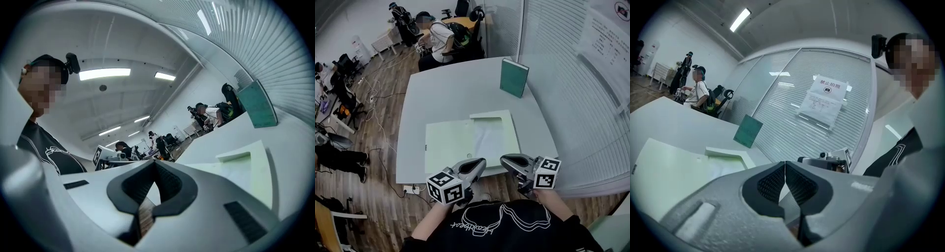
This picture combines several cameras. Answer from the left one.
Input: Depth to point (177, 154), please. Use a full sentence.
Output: The range from the camera to point (177, 154) is 353 cm.
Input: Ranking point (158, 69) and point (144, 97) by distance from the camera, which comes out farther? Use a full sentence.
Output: Seen from the camera, of point (158, 69) and point (144, 97) the further one is point (144, 97).
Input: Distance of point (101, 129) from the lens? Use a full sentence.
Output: The distance between the lens and point (101, 129) is 455 cm.
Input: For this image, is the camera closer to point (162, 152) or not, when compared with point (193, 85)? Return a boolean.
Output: true
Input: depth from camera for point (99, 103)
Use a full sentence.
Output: Point (99, 103) lies at roughly 294 cm from the camera.
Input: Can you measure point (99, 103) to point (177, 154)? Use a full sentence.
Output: The estimated distance from point (177, 154) to point (99, 103) is 455 cm.
